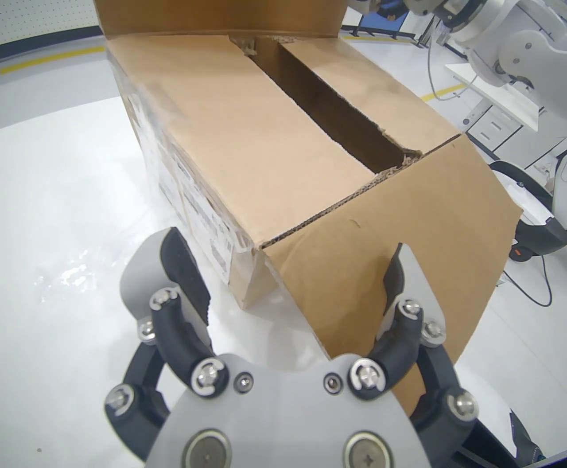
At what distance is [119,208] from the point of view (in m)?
0.259

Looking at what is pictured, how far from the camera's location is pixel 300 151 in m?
0.142

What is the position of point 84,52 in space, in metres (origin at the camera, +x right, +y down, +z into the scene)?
(-1.505, -1.318, 1.373)

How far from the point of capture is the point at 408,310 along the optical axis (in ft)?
0.249

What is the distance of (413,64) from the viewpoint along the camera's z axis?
323.6 cm

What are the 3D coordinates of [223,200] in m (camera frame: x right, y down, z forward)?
(-0.036, -0.018, 0.113)

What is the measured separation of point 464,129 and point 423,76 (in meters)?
2.785

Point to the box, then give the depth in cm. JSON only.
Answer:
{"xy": [230, 130], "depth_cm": 13.8}

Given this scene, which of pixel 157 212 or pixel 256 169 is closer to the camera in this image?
pixel 256 169

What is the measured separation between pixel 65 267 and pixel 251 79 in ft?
0.881

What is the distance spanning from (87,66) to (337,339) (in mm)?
2220

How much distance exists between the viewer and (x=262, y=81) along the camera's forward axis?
0.172m

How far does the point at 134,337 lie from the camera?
0.658 ft

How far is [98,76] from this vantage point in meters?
1.295

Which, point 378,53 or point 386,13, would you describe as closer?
point 386,13

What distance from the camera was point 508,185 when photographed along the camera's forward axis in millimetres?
1296

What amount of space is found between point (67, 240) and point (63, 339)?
0.108 m

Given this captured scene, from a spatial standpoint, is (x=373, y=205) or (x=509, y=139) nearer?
(x=373, y=205)
